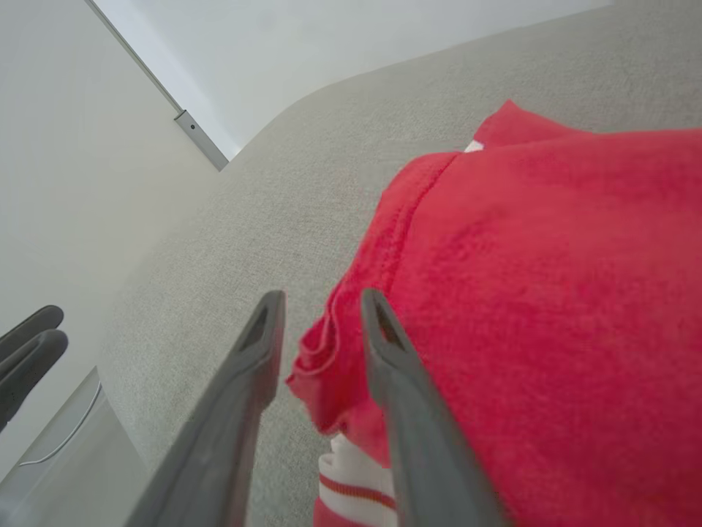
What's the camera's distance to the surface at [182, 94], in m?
1.039m.
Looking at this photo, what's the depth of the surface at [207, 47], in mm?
845mm.
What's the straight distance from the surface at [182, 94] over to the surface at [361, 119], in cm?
91.0cm.
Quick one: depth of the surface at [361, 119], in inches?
14.0in.
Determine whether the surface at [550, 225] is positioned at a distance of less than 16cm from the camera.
Yes.
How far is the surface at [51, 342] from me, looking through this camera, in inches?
5.2in.
